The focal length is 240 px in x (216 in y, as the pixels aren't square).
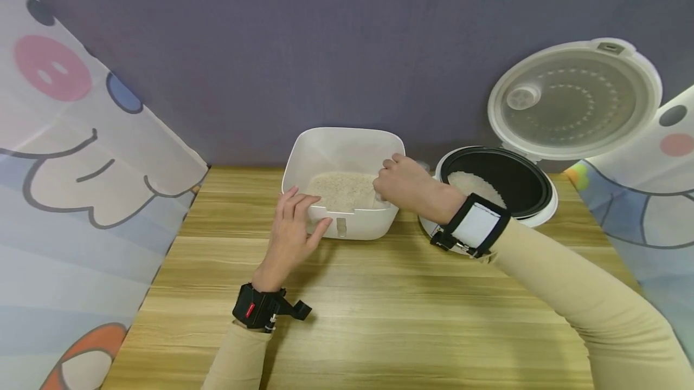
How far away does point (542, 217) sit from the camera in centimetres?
39.1

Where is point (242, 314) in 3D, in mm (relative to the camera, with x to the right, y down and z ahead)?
(-156, 195, 358)

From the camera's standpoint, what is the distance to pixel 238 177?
26.58 inches

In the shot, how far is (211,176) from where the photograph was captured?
0.673 m

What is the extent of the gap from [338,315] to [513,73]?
0.562 meters

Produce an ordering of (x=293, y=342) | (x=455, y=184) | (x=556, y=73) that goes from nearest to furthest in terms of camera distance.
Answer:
(x=556, y=73)
(x=293, y=342)
(x=455, y=184)

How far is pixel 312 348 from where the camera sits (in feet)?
1.426

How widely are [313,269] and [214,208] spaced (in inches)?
11.93

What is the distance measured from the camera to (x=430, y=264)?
1.698 feet

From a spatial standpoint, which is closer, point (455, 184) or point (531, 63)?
point (531, 63)

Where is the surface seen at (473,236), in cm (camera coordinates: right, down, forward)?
(14.1, 5.2, 27.7)

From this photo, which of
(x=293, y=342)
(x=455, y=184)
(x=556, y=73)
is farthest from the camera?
(x=455, y=184)

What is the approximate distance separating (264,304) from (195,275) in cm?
24.1

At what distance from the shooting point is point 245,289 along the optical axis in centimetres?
38.4

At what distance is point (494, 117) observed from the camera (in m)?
0.466

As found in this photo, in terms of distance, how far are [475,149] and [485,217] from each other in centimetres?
26.0

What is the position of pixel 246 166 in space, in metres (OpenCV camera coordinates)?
(-0.298, -0.093, 0.711)

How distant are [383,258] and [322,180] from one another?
0.836ft

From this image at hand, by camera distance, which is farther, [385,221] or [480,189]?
[480,189]

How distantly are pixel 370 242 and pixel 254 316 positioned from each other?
0.279 meters

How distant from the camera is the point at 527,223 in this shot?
1.270 ft

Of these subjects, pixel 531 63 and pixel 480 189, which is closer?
pixel 531 63

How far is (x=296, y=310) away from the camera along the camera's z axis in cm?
38.9
